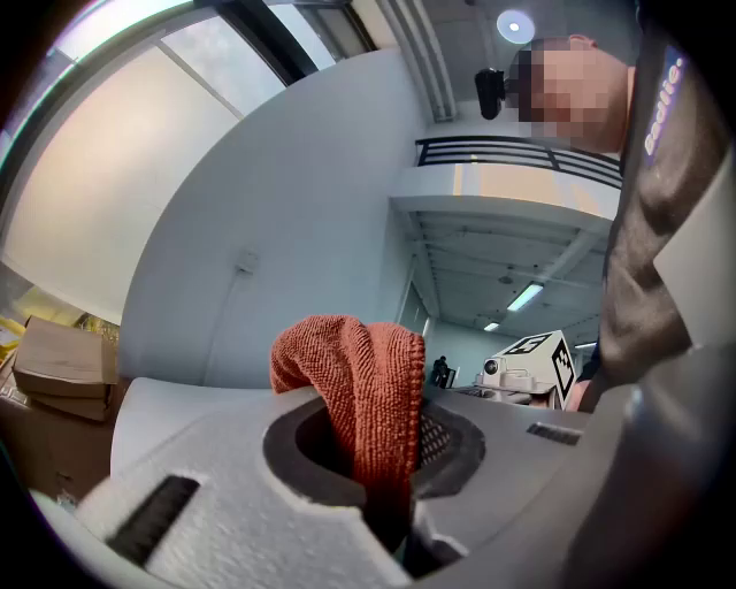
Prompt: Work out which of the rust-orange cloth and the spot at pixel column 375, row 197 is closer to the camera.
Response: The rust-orange cloth

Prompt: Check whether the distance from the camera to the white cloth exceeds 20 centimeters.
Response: Not found

